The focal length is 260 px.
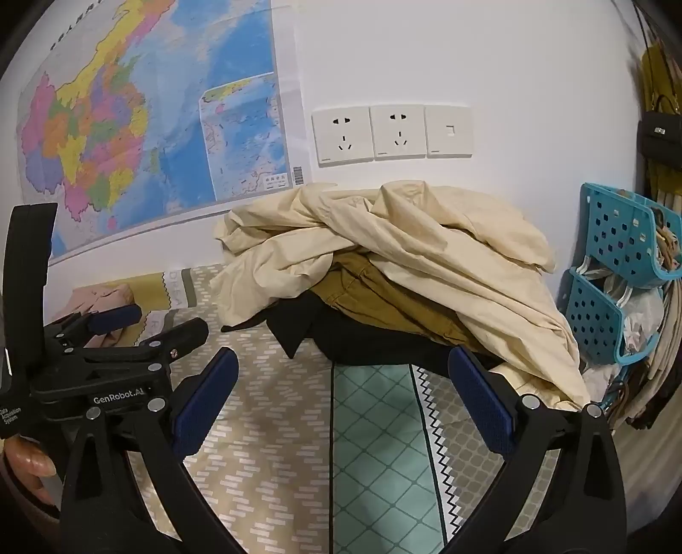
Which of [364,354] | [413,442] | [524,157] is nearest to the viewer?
[413,442]

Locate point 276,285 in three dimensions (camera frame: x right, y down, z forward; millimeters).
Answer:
(-78, 8, 300)

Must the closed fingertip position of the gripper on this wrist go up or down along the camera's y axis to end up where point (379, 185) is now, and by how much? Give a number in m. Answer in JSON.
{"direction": "up", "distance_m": 0.183}

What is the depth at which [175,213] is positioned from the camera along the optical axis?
0.40 metres

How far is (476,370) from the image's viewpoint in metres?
0.09

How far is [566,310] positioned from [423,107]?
61.9cm

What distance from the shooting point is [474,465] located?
15.8 centimetres

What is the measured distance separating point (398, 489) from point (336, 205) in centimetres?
27.8

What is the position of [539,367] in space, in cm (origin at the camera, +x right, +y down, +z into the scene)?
(18.1, 8.2, 18.1)

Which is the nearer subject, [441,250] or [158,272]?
[441,250]

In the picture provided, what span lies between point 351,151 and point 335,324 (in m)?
0.26

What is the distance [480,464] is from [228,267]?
347 mm

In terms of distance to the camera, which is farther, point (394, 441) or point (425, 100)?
point (425, 100)

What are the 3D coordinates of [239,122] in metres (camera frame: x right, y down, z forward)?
(-0.153, -0.231, 0.313)

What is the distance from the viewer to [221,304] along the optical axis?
1.080 ft

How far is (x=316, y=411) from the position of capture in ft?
0.76

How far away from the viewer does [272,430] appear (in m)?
0.21

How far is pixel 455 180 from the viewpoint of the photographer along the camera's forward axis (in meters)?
0.39

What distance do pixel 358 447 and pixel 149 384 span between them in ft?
0.58

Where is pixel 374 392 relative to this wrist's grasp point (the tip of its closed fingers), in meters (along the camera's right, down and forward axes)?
(0.029, 0.073, 0.108)

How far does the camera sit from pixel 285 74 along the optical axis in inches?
10.63

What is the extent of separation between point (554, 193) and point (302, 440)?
0.62m

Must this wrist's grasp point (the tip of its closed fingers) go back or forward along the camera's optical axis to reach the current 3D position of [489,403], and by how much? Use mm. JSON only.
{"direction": "back", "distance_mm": 56}

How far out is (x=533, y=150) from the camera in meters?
0.36

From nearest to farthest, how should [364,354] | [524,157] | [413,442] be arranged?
1. [413,442]
2. [364,354]
3. [524,157]

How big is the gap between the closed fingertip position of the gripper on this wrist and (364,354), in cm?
14.3

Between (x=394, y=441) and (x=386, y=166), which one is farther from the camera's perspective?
(x=386, y=166)
